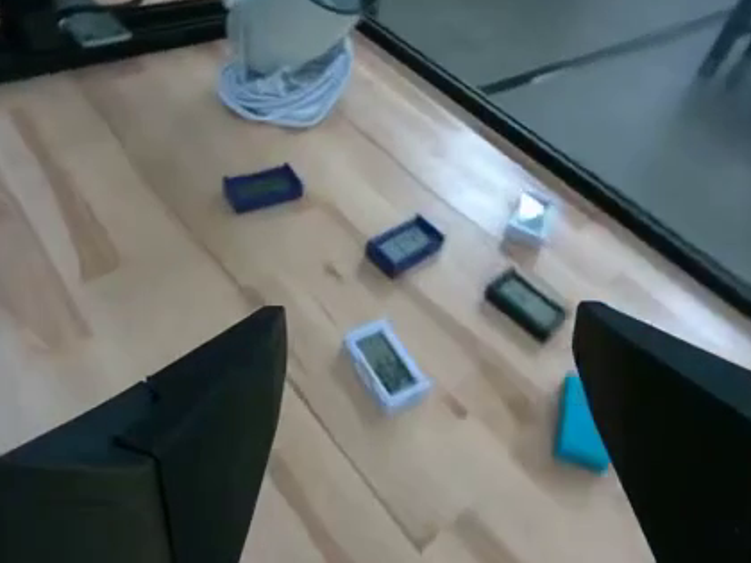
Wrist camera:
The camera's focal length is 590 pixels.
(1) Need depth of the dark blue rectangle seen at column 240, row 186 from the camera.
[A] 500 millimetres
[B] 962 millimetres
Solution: [A]
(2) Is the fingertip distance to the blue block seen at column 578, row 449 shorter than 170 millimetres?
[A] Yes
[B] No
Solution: [B]
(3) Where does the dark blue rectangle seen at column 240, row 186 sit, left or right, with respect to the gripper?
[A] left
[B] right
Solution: [A]
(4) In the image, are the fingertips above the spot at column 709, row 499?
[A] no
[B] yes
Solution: [B]
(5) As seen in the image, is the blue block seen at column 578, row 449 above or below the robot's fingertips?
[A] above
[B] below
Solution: [B]
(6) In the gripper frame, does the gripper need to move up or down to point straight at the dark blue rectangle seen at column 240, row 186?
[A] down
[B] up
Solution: [A]
